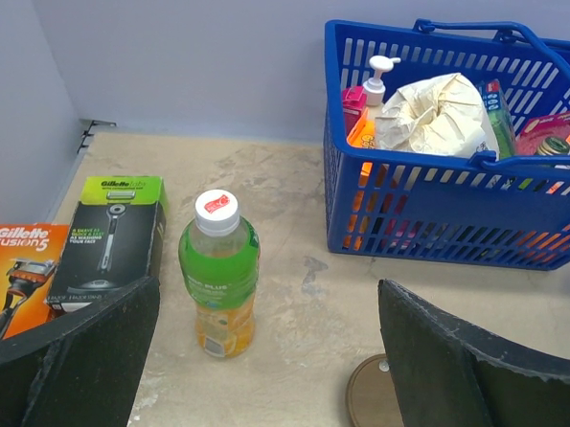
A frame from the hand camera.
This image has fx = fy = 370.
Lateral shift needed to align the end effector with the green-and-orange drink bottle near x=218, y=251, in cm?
left: 4
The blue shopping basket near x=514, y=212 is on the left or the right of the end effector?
right
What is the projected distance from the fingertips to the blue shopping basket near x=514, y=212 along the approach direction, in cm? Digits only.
20
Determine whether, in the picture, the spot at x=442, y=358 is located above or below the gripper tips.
below
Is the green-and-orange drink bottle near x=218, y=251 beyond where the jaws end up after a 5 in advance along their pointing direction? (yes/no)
no
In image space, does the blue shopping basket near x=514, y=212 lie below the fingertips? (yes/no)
no
